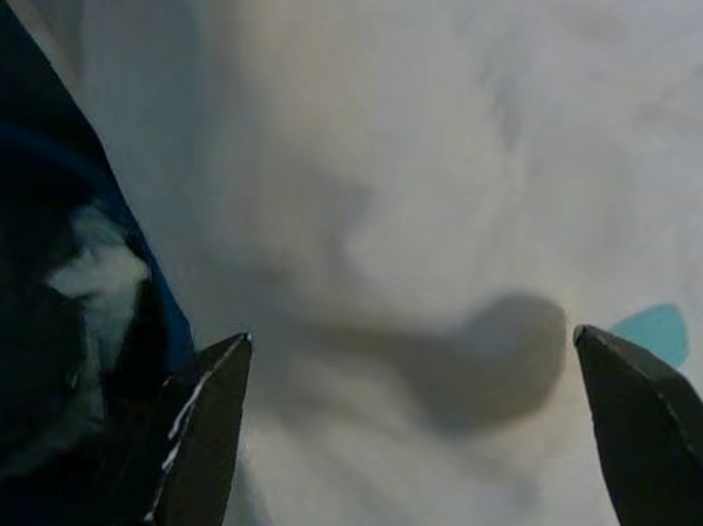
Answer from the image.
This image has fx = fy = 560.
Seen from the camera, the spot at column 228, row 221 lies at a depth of 12.2 cm.
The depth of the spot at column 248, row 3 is 10.6 cm.
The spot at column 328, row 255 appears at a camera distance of 11.3 cm.
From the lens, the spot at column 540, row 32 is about 10.4 cm away.
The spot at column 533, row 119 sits 10.5 cm from the camera.
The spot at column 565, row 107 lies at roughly 10.5 cm from the camera.
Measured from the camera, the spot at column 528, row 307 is 11.0 cm away.
